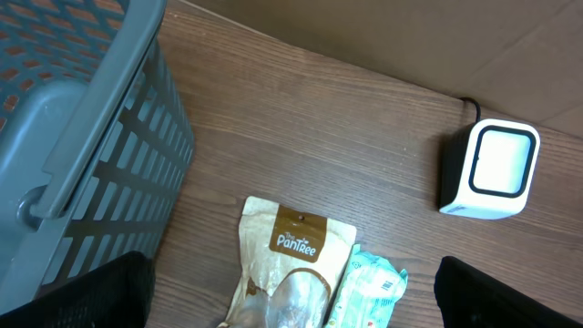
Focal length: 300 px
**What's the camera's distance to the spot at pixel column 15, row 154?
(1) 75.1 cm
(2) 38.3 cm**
(2)

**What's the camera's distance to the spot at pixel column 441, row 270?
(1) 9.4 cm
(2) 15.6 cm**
(1)

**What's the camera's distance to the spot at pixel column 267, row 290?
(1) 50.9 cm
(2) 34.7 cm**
(2)

